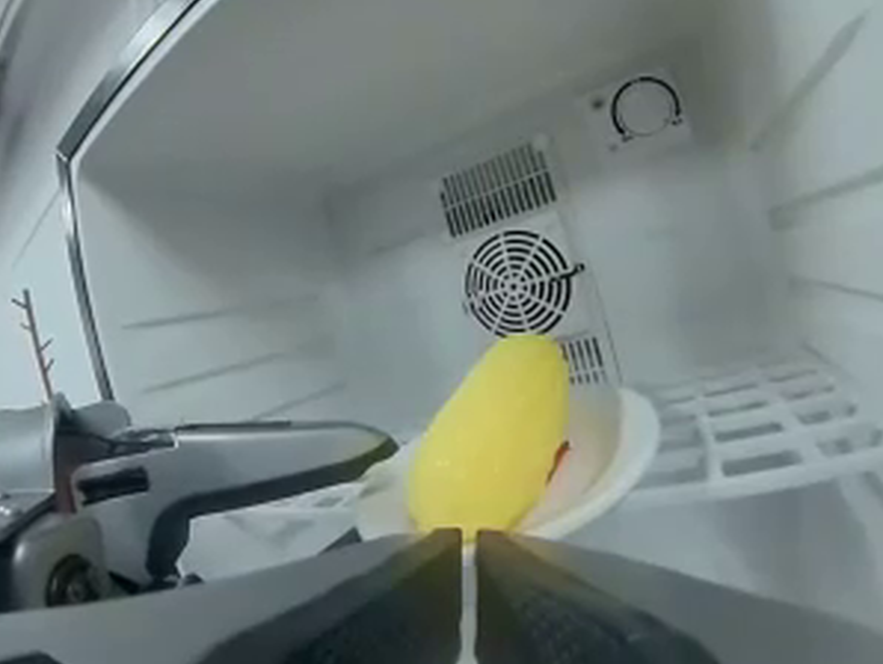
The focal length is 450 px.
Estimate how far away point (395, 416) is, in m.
0.386
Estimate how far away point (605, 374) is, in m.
0.310
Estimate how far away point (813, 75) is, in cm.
12.6
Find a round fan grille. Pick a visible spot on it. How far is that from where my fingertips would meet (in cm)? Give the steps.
Where the fingertips would meet: pixel (448, 515), depth: about 10.7 cm
Round fan grille: pixel (517, 277), depth: about 32.0 cm
Ahead = object depth - fingertip depth = 32.0 - 10.7 = 21.3 cm
Right of the fingertips: about 3.7 cm
Down from the fingertips: about -7.3 cm
Total distance = sqrt(ahead^2 + right^2 + down^2) = sqrt(21.3^2 + 3.7^2 + (-7.3)^2) = 22.8 cm
